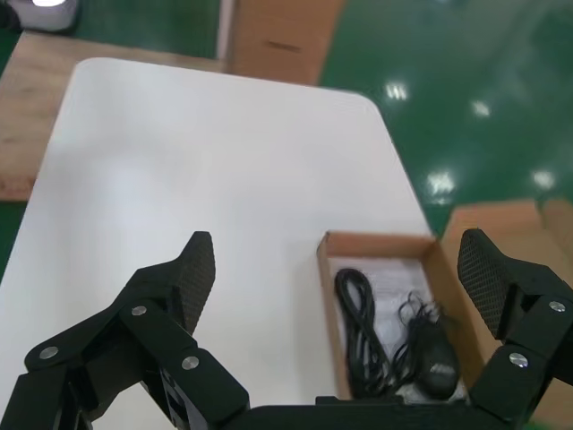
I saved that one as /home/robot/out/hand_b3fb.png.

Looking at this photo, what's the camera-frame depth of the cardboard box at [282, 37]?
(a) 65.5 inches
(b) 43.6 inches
b

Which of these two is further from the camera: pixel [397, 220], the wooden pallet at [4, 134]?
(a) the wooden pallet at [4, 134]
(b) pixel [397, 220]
a

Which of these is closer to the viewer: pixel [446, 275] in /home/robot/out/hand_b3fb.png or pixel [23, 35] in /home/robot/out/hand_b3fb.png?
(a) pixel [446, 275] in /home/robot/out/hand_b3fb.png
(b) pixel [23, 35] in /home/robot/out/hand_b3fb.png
a

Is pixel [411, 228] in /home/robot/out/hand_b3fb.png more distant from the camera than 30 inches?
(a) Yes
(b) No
b

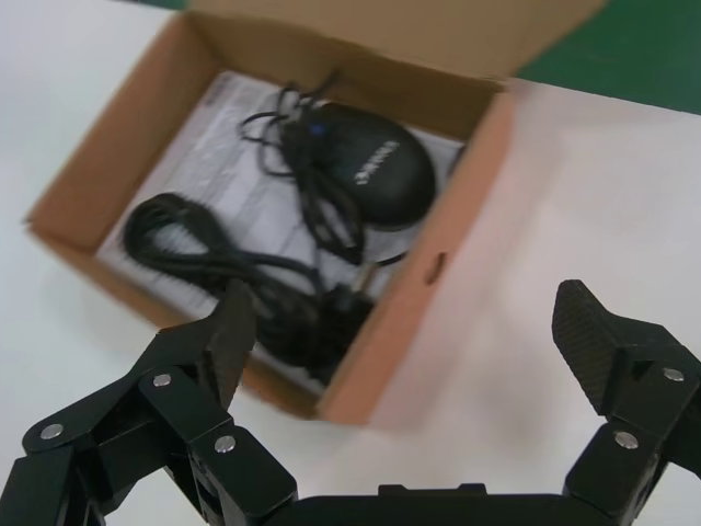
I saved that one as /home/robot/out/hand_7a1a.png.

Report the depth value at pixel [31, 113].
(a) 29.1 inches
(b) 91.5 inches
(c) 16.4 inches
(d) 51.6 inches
c

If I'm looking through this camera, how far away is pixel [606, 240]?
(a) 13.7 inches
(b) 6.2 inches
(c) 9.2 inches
c

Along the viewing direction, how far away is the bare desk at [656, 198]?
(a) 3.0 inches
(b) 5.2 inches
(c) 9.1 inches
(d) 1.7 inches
c

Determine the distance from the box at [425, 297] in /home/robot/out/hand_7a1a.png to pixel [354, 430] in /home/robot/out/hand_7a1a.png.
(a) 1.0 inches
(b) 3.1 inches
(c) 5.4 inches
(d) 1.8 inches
b

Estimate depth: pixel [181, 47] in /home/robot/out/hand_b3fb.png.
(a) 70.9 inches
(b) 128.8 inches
a

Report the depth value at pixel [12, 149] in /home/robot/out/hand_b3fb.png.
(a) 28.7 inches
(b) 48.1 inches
b

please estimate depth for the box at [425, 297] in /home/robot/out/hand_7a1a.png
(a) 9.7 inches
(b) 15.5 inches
a

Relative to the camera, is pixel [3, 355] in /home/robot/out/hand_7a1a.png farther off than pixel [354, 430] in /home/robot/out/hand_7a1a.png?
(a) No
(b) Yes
b

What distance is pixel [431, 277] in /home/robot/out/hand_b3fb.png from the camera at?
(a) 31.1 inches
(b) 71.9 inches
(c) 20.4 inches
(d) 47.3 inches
c

